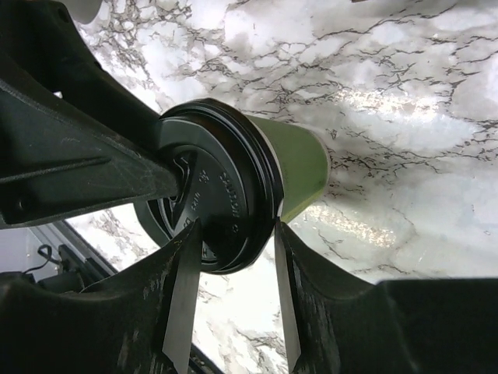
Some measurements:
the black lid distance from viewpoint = 0.134 metres.
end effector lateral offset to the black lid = 0.005 metres left.
